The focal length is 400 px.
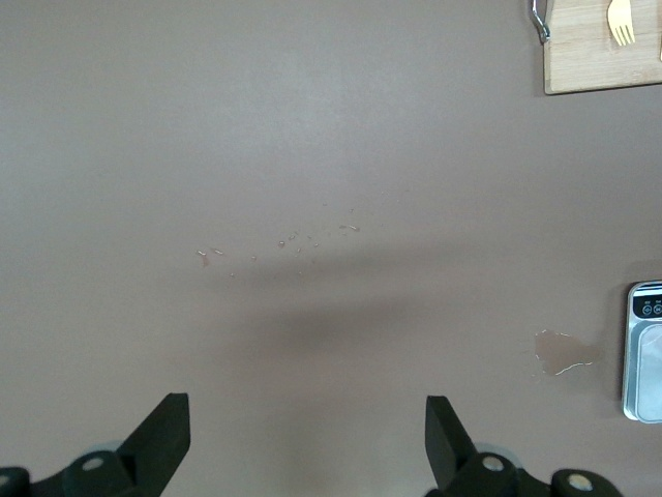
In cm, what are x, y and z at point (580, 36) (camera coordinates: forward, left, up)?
(47.1, -29.2, 25.6)

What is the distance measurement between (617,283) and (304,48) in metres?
0.515

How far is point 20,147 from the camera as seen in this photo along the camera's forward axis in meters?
0.500

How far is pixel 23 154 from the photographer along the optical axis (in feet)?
1.646

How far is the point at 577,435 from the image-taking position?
592mm

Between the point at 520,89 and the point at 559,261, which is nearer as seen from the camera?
the point at 520,89

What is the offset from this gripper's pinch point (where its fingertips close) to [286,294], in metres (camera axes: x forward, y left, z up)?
(0.379, 0.055, 0.006)

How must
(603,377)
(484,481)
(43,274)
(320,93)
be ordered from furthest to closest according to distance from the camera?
1. (603,377)
2. (43,274)
3. (320,93)
4. (484,481)

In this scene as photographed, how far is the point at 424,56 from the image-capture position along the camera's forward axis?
1.580 feet

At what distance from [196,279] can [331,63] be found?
32.5 cm

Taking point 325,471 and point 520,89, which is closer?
point 520,89

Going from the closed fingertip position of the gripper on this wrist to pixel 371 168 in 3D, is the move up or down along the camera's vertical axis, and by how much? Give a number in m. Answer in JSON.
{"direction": "up", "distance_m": 0.170}

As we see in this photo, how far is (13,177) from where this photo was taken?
50.8 cm

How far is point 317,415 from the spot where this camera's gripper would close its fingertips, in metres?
0.453

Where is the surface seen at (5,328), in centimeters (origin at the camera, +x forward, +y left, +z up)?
(55.1, 45.5, -10.5)

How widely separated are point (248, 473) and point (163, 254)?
13.91 inches

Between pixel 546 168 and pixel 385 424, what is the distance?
0.417m

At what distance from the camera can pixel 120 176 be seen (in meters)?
0.509

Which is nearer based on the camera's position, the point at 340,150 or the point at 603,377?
the point at 340,150

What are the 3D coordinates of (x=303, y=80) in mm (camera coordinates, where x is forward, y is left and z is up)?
(486, 37, 210)

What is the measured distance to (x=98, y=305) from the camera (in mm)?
545

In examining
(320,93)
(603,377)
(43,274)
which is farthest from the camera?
(603,377)

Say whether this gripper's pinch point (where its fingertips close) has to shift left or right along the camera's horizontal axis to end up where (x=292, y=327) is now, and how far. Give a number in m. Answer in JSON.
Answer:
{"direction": "left", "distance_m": 0.048}

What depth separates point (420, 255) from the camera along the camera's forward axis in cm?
53.3

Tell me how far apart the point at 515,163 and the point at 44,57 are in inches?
23.32

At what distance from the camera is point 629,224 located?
52.6cm

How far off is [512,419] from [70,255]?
0.662 metres
